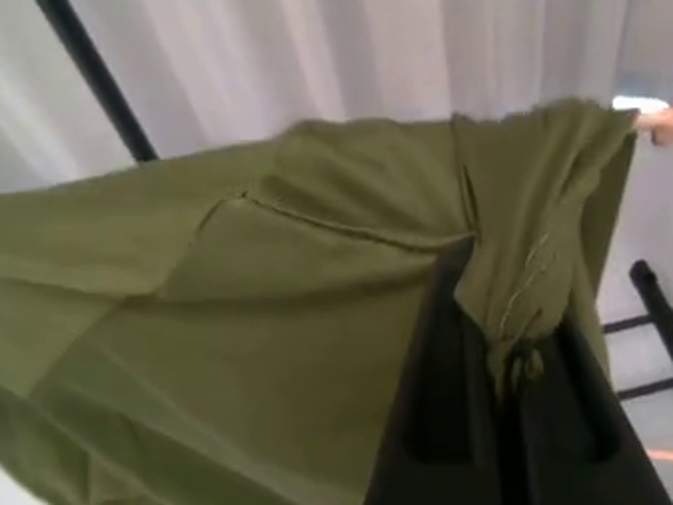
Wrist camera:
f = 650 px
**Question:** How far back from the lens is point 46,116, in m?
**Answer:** 1.437 m

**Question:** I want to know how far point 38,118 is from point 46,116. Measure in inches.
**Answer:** 0.6 in

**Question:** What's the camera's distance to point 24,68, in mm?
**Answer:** 1335 mm

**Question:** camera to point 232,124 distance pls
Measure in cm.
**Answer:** 151.5 cm

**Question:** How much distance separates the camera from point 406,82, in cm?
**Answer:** 146.5 cm

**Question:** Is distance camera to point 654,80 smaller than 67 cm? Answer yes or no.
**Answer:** No

